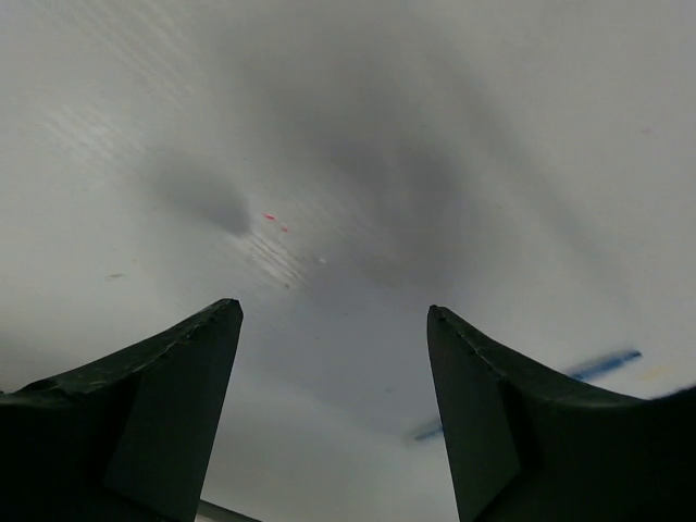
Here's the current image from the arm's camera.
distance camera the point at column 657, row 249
21.0 centimetres
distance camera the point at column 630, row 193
19.1 centimetres
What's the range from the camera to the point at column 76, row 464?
6.2 centimetres
